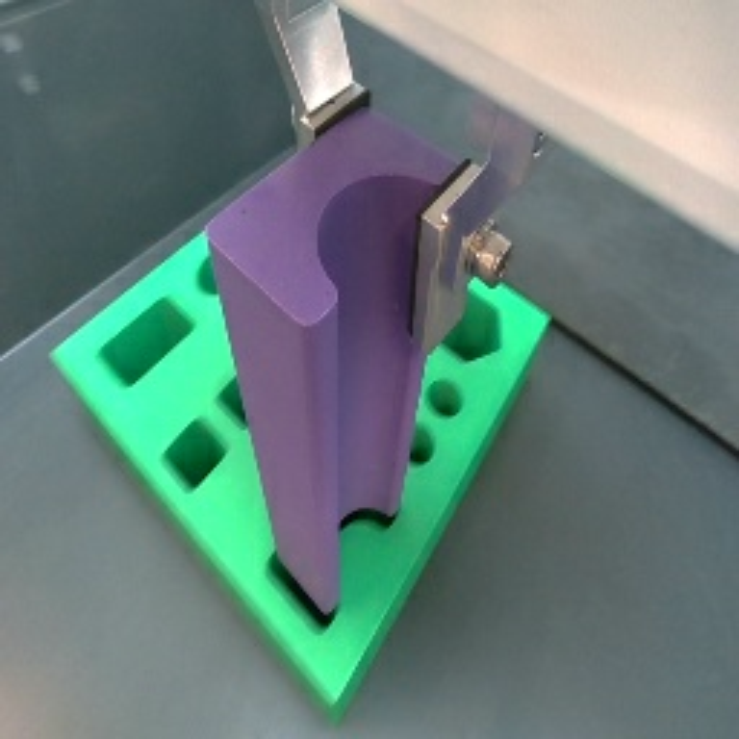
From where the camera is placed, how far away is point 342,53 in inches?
5.07

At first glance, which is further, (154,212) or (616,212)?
(154,212)

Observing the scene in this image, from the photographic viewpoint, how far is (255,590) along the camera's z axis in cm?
21.2

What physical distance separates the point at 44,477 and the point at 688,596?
1.342 feet

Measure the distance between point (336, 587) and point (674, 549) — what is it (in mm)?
231

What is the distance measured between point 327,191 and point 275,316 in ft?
0.101

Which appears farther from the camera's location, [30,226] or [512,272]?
[512,272]

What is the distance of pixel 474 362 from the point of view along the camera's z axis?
288 millimetres

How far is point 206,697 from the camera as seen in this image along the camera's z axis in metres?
0.234

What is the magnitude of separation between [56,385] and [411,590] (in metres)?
0.274

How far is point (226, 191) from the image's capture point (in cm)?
44.5

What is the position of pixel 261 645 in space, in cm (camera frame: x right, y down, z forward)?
(-5.5, 11.4, 24.8)

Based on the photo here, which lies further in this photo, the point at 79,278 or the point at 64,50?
the point at 79,278

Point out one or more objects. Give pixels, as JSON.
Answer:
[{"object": "green board", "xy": [145, 370]}]

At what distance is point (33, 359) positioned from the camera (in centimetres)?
33.6

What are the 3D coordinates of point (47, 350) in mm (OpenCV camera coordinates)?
(-239, -11, 341)

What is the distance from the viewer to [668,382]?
0.341 meters

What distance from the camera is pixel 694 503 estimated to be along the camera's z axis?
30.3 centimetres
